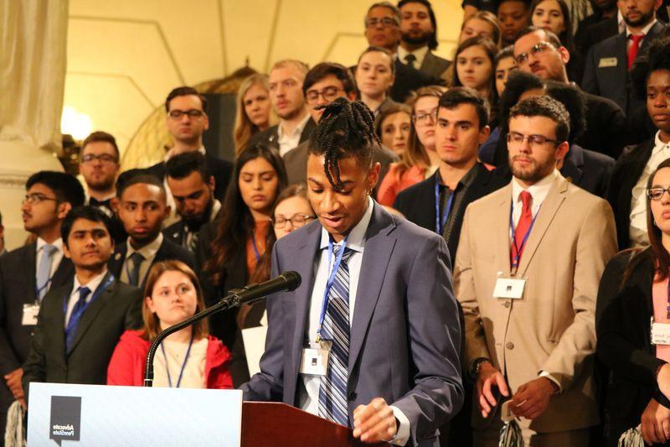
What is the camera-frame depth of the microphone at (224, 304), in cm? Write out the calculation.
Edge pixels: (143, 376), (298, 272)
True size across the view: about 43.7 cm
Apparent size = sqrt((298 - 143)^2 + (376 - 272)^2) = 187 px
Focal length: about 1870 px
Depth = focal length * true size / apparent size = 1870 * 43.7 / 187 = 437.0 cm
